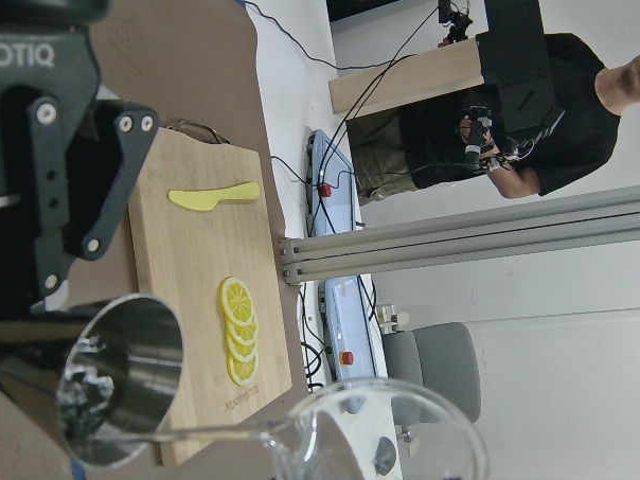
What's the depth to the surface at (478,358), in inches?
99.6 in.

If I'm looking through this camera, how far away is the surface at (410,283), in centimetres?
264.0 cm.

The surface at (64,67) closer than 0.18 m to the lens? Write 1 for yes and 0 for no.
1

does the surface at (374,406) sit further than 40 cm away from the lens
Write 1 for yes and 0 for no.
0

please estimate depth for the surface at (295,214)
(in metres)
1.030 m.

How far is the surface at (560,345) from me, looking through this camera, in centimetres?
236.2 cm.

